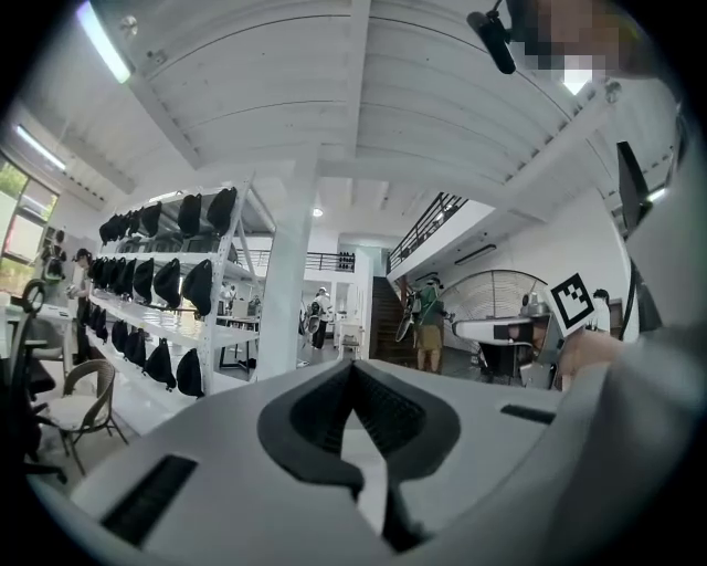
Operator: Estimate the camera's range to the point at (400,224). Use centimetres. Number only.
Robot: 710.4
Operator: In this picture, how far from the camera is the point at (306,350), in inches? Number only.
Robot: 145.8
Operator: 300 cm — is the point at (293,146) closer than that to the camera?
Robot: Yep.
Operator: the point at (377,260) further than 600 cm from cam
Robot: Yep.
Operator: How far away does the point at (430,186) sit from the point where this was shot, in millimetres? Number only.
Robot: 1585
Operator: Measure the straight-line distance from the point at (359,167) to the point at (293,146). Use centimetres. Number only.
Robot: 72.7
